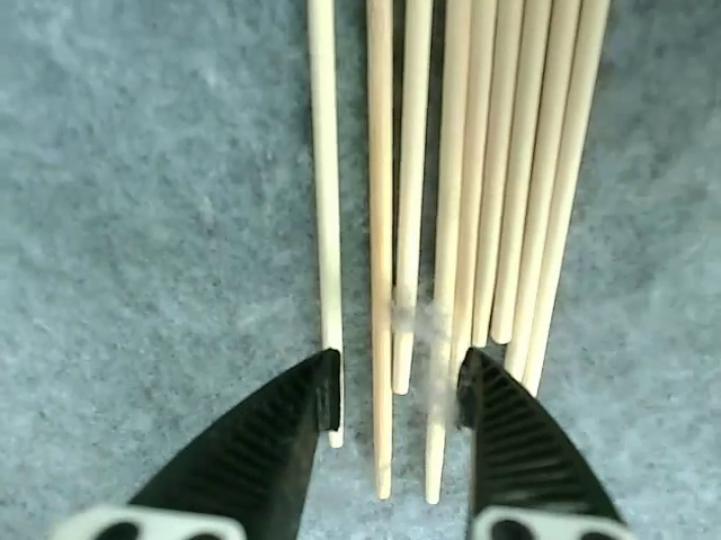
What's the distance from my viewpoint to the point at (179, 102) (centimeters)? The depth is 12 centimeters.
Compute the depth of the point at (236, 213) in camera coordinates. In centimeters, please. The depth is 13 centimeters.
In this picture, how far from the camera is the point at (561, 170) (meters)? 0.13 meters from the camera.
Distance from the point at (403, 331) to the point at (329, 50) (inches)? Best guess: 3 inches.
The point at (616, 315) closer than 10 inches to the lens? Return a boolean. true
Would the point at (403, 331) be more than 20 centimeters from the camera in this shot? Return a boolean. false
